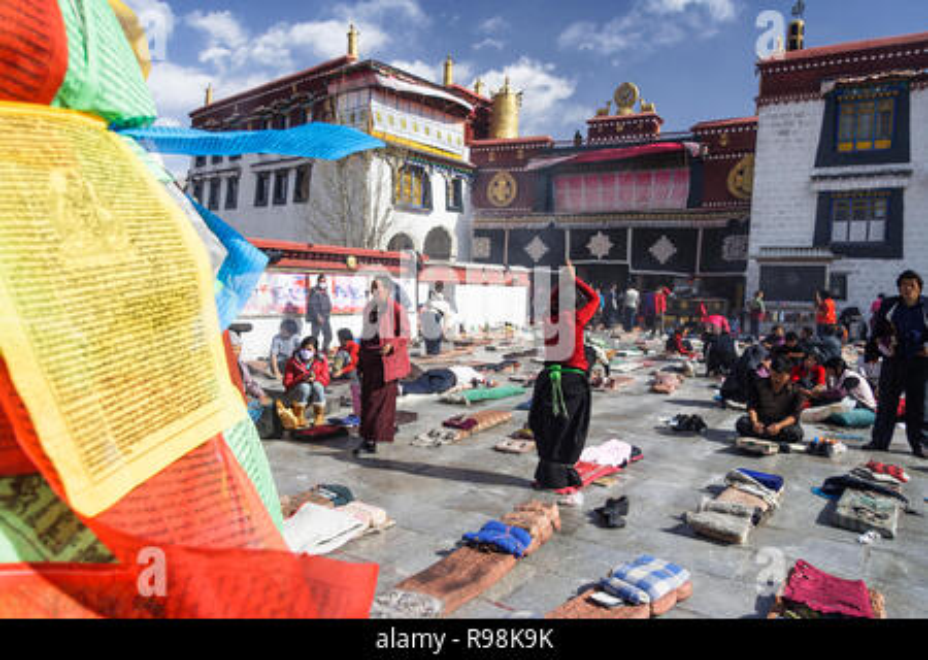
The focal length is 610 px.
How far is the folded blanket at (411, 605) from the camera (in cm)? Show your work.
Edges: (372, 604), (443, 604)
Actual span ≈ 35.5 cm
Apparent span = 443 - 372 = 71 px
Distance from the camera = focal length × actual span / apparent span = 610 × 35.5 / 71 = 305.0 cm
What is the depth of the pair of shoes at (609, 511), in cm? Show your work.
Edges: (593, 511), (628, 511)
Actual span ≈ 26.3 cm
Apparent span = 628 - 593 = 35 px
Distance from the camera = focal length × actual span / apparent span = 610 × 26.3 / 35 = 458.4 cm
